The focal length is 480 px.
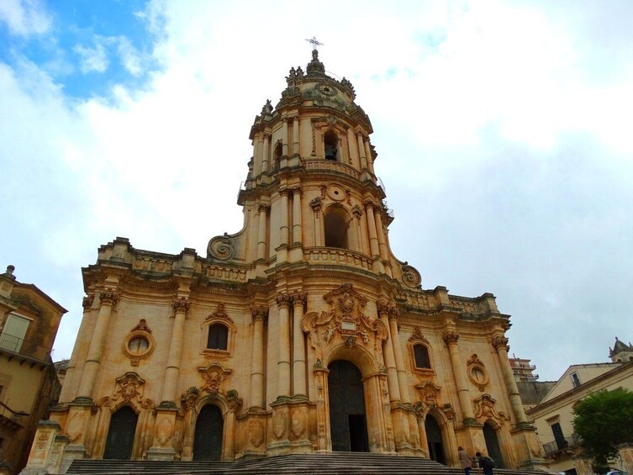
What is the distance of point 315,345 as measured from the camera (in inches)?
854

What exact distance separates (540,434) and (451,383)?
22.5 m

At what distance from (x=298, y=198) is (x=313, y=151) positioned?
4.35m

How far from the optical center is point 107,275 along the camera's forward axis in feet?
74.4

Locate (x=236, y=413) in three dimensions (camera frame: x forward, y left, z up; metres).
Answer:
(21.47, 3.61, -7.93)

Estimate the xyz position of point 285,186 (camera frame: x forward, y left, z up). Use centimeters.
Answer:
(2730, 179, 295)

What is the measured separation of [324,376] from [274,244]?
8.09 meters

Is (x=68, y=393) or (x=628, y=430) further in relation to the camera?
(x=628, y=430)

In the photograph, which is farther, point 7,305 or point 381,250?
point 381,250

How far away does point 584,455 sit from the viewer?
1253 inches

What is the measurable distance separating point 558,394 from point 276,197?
31.9 metres

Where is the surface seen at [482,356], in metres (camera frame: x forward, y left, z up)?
(27.80, -9.66, -6.91)

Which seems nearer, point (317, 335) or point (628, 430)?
point (317, 335)

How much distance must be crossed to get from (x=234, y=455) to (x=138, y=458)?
3.94 meters

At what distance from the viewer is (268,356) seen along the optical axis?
22333mm

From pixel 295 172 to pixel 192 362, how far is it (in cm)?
1187

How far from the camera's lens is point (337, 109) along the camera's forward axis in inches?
1260

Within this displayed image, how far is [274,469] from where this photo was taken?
16.0 m

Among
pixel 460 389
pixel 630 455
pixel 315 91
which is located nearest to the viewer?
pixel 630 455

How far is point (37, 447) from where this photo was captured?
560 inches

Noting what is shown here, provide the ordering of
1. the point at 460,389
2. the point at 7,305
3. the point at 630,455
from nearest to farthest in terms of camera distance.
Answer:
the point at 7,305
the point at 630,455
the point at 460,389

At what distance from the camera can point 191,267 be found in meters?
24.1

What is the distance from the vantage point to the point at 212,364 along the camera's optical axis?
877 inches
